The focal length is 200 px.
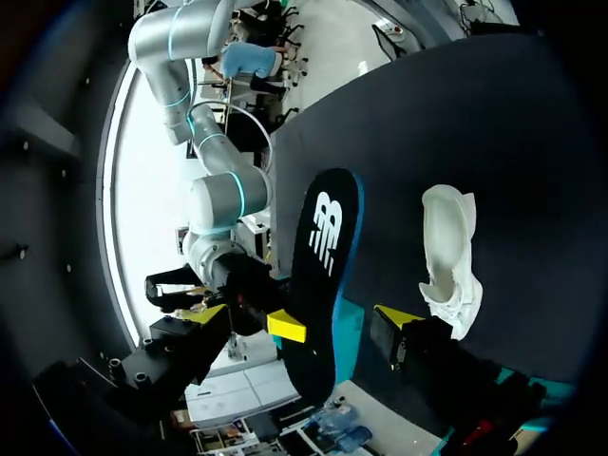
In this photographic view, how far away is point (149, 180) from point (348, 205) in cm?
322.2

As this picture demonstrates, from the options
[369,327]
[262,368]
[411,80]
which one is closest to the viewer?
[411,80]

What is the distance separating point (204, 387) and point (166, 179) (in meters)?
3.195

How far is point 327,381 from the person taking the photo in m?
0.151

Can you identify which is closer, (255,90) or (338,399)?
(338,399)

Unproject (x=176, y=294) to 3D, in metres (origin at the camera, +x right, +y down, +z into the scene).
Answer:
(-1.481, 0.730, 1.940)

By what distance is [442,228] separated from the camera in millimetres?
264

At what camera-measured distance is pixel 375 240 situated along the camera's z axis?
0.477 metres

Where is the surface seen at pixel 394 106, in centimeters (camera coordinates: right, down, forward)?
(21.5, -29.4, 36.6)

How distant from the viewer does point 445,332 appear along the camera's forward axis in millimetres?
60

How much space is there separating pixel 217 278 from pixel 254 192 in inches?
7.19

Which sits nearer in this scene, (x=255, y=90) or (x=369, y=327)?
(x=369, y=327)

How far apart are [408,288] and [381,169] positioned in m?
0.284

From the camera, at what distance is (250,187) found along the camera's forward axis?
36.8 cm

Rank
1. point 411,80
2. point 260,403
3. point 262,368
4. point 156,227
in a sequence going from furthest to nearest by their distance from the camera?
point 262,368 > point 156,227 > point 260,403 > point 411,80

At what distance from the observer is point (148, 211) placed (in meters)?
2.318

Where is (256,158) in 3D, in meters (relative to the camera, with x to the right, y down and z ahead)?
(-0.771, -1.238, 3.115)

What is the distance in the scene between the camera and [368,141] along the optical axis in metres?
0.456

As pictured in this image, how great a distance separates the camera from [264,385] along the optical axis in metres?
2.407

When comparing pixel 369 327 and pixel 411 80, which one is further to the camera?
pixel 369 327

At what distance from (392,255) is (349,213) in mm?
359

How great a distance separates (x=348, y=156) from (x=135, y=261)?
10.720 feet

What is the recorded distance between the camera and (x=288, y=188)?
839 mm
